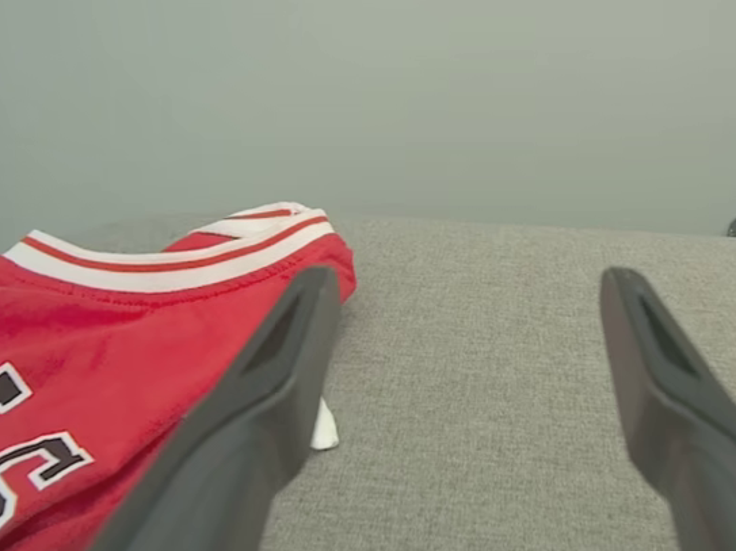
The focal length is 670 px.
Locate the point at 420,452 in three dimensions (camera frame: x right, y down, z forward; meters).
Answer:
(0.020, 0.065, 0.242)

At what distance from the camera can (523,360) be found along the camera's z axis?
27.9 cm

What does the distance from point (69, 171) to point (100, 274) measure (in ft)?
1.926

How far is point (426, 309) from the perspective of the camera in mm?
318

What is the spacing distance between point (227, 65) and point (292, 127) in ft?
0.290

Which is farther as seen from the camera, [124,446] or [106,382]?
[106,382]

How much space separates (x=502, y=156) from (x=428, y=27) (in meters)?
0.149

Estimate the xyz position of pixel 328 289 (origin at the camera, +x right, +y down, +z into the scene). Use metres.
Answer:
(-0.006, 0.002, 0.100)

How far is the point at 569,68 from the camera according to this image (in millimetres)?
612

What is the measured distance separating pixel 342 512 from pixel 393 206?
532mm

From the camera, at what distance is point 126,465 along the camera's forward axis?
0.205 m

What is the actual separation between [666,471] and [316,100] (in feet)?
2.124

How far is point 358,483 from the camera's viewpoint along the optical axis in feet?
0.770

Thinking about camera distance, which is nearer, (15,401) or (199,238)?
(15,401)

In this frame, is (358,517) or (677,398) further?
(358,517)

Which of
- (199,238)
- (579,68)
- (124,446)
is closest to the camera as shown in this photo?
(124,446)

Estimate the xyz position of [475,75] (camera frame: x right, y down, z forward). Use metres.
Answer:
(0.106, -0.198, 0.635)

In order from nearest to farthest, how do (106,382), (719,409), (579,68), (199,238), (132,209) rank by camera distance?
(719,409), (106,382), (199,238), (579,68), (132,209)

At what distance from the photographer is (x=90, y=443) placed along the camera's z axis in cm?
20.5

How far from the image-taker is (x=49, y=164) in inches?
31.37

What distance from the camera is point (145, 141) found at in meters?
0.753

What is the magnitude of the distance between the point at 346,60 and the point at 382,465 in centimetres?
50.3

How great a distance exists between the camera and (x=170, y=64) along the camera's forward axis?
698 millimetres
